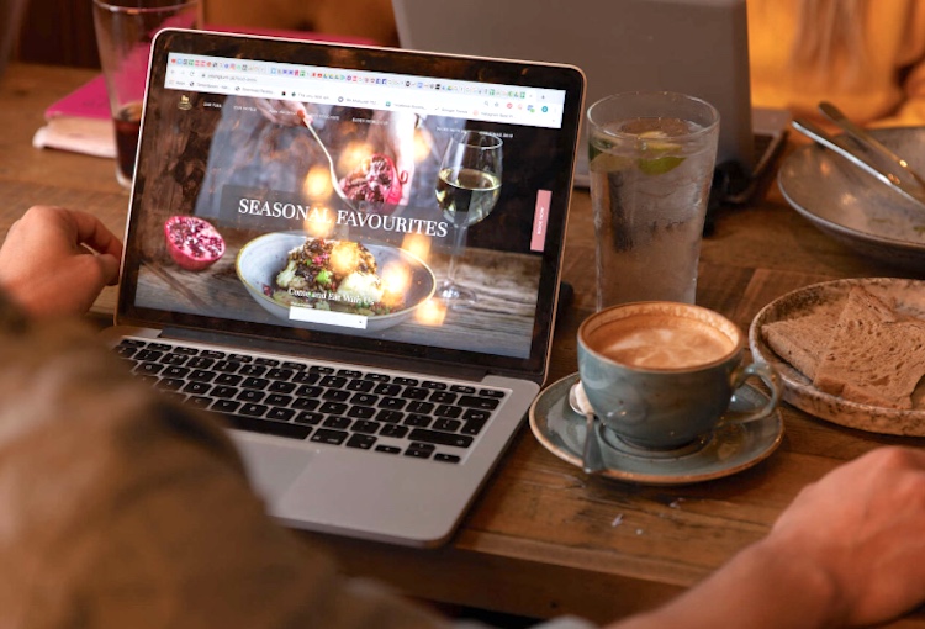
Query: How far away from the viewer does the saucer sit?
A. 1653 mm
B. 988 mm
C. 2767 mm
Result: B
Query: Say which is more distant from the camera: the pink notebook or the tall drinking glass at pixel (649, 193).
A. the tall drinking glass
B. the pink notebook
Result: B
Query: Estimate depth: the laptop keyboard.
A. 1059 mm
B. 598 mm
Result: A
